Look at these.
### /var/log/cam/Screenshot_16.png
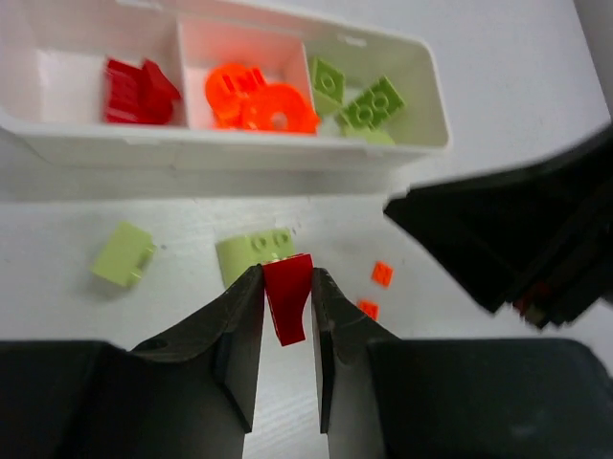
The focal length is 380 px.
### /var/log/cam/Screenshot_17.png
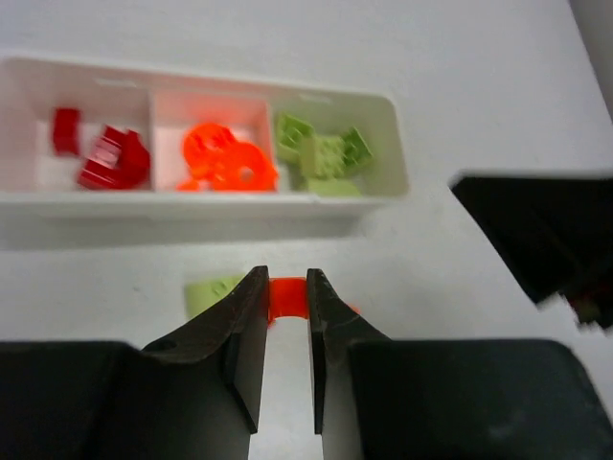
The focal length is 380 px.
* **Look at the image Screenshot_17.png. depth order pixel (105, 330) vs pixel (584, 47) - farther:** pixel (584, 47)
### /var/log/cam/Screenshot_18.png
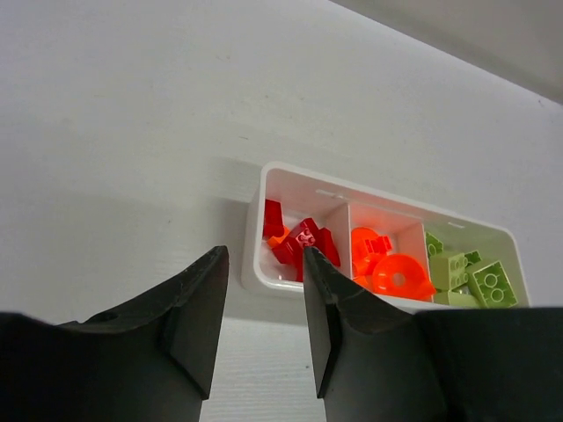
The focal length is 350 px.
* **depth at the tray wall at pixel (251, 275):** 23.7cm
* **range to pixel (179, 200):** 28.8cm
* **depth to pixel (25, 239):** 23.3cm
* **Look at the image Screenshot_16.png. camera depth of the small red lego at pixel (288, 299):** 14.4cm
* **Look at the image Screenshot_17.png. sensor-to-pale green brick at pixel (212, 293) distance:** 26.9cm
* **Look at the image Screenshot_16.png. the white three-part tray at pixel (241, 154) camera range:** 23.2cm
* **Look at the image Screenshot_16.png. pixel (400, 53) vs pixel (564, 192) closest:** pixel (564, 192)
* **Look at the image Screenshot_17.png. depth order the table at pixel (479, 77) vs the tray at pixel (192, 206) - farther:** the table
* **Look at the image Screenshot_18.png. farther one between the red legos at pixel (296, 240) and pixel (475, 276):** pixel (475, 276)
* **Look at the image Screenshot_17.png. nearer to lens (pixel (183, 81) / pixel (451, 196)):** pixel (183, 81)
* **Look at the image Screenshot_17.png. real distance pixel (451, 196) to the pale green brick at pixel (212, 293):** 26.6cm
